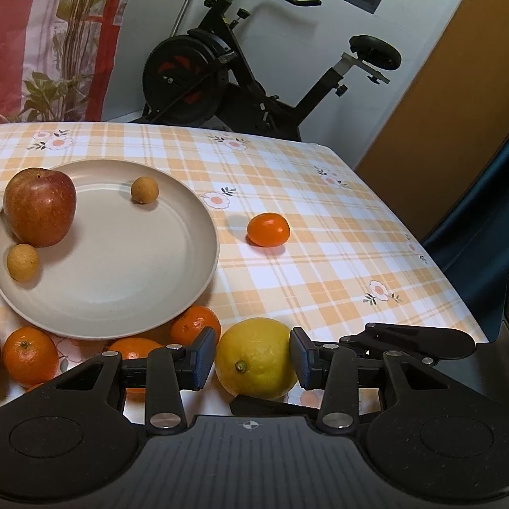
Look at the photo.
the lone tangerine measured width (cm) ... 4
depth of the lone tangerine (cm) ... 29
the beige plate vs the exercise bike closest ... beige plate
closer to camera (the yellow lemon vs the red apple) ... yellow lemon
